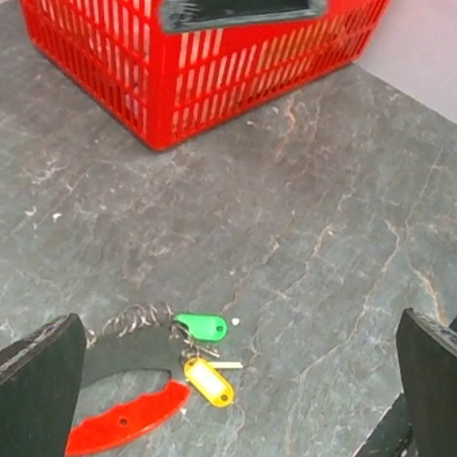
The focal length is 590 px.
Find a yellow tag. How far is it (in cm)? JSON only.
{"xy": [204, 379], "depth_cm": 48.0}
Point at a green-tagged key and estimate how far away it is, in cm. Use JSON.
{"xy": [204, 325], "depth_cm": 51.0}
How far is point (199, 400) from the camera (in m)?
0.47
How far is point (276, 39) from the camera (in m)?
0.64
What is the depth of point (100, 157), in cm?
62.8
